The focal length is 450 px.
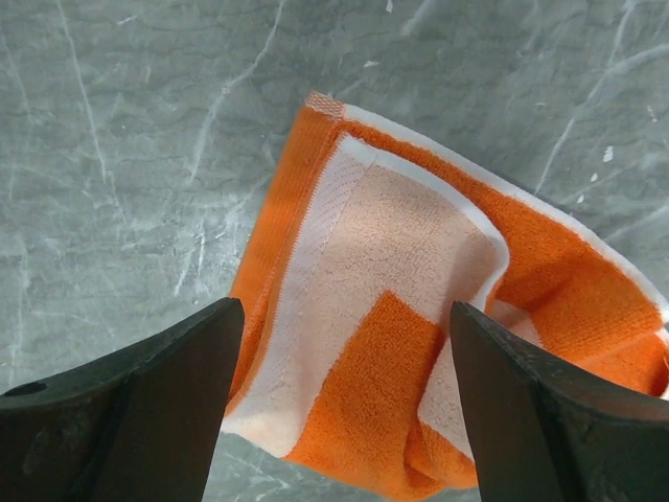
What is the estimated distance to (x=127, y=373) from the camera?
0.085 metres

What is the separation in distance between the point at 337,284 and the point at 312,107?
0.076m

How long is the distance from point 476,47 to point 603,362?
164mm

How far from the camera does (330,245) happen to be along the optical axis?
0.194m

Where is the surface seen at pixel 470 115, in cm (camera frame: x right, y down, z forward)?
(5.5, -5.5, 17.9)

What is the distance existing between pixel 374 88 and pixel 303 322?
0.106 meters

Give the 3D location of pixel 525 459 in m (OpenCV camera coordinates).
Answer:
(0.035, 0.038, 0.080)

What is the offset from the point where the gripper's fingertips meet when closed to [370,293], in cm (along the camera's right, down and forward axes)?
(1.3, 0.0, 5.1)

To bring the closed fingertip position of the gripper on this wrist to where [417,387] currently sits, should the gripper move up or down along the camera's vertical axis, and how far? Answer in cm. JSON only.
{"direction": "down", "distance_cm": 4.3}

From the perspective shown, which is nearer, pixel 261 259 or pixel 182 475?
pixel 182 475

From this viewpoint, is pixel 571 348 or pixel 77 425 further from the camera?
pixel 571 348

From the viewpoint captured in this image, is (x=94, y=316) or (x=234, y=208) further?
(x=94, y=316)

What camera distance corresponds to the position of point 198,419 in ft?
0.370

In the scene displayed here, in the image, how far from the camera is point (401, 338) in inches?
7.86

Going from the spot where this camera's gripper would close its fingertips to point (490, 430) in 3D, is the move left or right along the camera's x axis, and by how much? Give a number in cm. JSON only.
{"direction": "right", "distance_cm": 3.2}

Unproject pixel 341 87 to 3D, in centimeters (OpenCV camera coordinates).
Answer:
(0.3, -6.3, 17.5)

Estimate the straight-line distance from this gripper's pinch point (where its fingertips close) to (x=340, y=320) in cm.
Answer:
5.9

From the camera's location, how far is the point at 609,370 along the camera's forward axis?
221 millimetres

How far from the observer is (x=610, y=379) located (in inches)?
8.76

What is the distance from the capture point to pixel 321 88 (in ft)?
0.574

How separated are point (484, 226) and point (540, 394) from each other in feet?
0.393

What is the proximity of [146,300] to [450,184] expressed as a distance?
5.82 inches

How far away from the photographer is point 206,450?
119mm

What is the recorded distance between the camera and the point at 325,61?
17.1 cm

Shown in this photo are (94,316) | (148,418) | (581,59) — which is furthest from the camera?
(94,316)

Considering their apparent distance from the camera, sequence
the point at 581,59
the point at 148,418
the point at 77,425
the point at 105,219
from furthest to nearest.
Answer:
1. the point at 105,219
2. the point at 581,59
3. the point at 148,418
4. the point at 77,425

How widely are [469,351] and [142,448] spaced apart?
0.267ft
